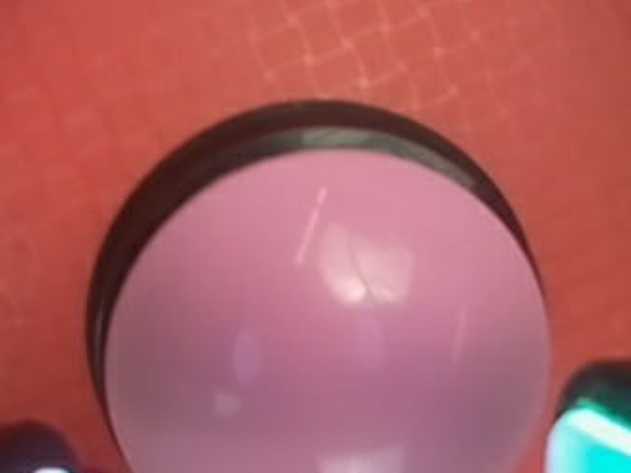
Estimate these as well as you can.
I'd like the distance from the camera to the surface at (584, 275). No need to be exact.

About 133mm.

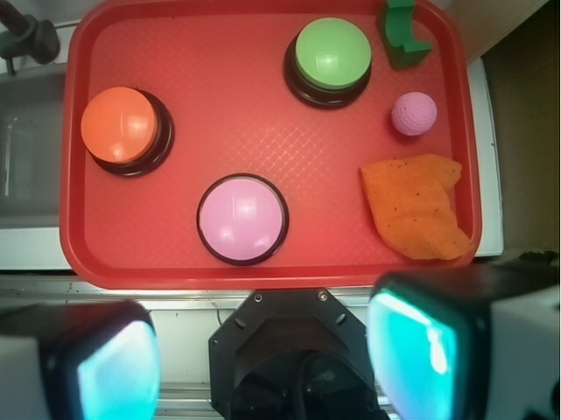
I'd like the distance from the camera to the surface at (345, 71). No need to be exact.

About 257mm.

